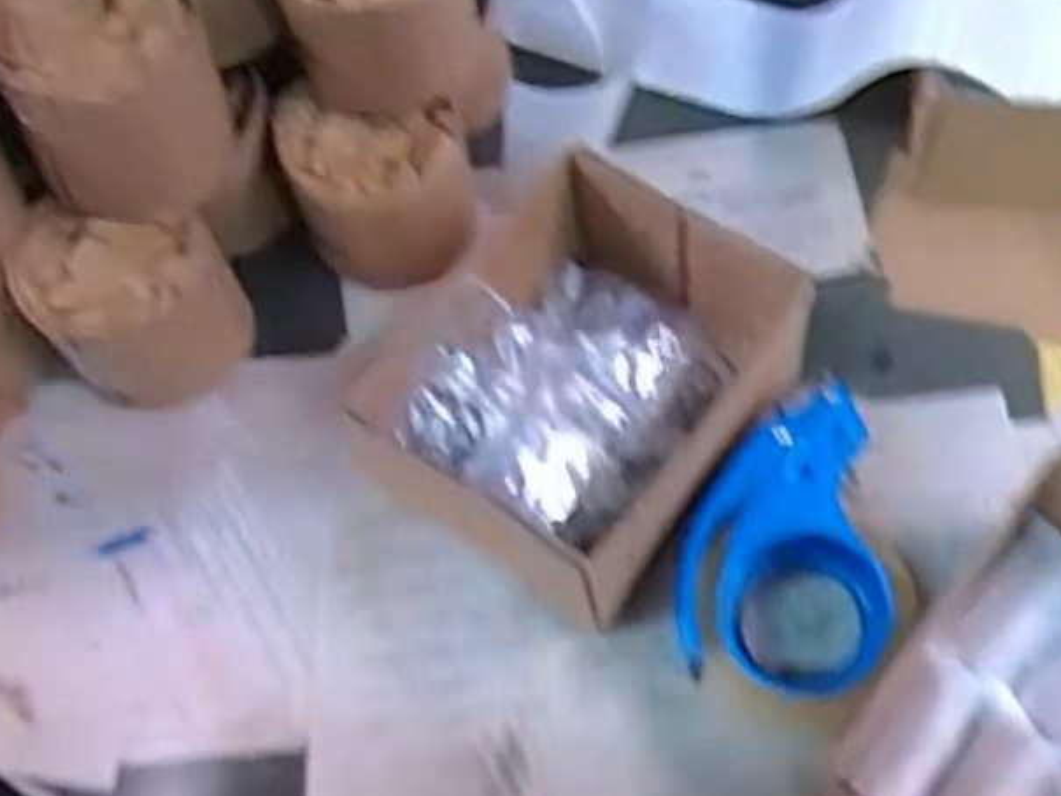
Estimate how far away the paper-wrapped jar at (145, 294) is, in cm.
65.3
